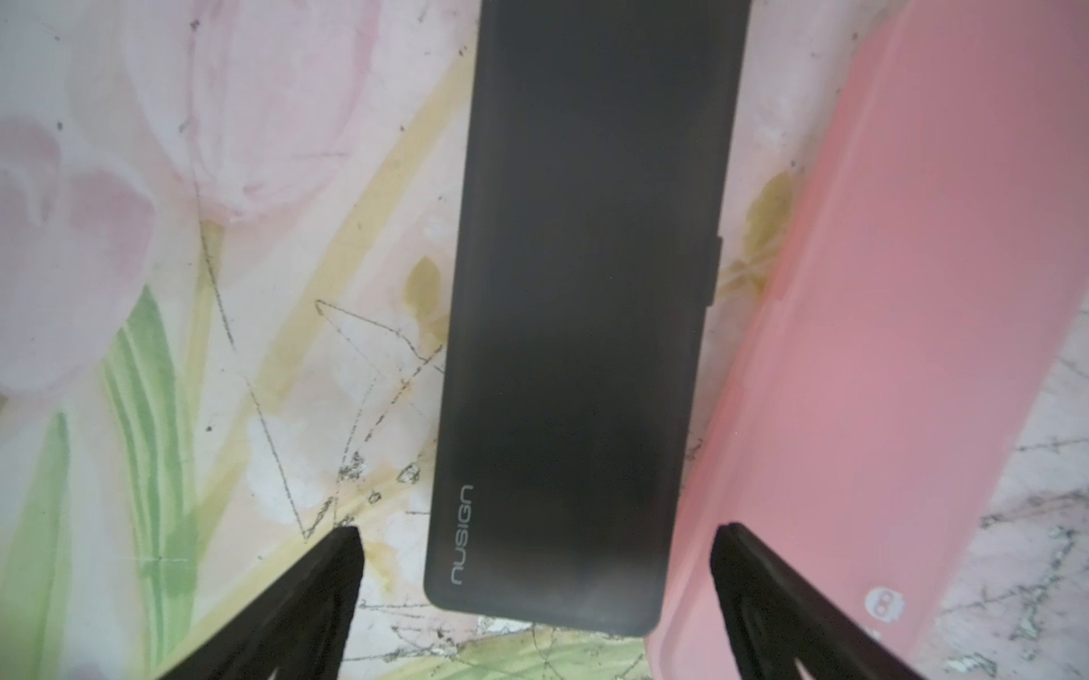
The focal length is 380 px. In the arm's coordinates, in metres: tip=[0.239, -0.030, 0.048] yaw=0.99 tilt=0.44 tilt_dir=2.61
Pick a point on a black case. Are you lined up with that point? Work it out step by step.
Black case: pixel (582, 324)
Spot straight below the gripper: (538, 526)
Error right in the image ≈ 0.011 m
Error up in the image ≈ 0.052 m
Image right, in the arm's axes = (cos(yaw), sin(yaw)) = (cos(0.99), sin(0.99)) = (0.549, 0.836)
Image up, in the arm's axes = (-sin(yaw), cos(yaw)) = (-0.836, 0.549)
Move = error right × image right + error up × image up = 0.011 × (0.549, 0.836) + 0.052 × (-0.836, 0.549) = (-0.037, 0.038) m
Target = tip + move = (0.239, -0.030) + (-0.037, 0.038) = (0.202, 0.008) m
Distance to move = √((-0.037)² + 0.038²) = 0.053 m
Lined up (within 0.02 m)? 0.053 ≥ 0.02, so no
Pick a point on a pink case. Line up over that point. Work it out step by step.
Pink case: pixel (883, 324)
Spot straight below the gripper: (538, 526)
Error right in the image ≈ 0.097 m
Error up in the image ≈ 0.051 m
Image right, in the arm's axes = (cos(yaw), sin(yaw)) = (cos(0.99), sin(0.99)) = (0.549, 0.836)
Image up, in the arm's axes = (-sin(yaw), cos(yaw)) = (-0.836, 0.549)
Move = error right × image right + error up × image up = 0.097 × (0.549, 0.836) + 0.051 × (-0.836, 0.549) = (0.011, 0.109) m
Target = tip + move = (0.239, -0.030) + (0.011, 0.109) = (0.250, 0.079) m
Distance to move = √(0.011² + 0.109²) = 0.110 m
Lined up already (within 0.02 m)? 0.110 ≥ 0.02, so no
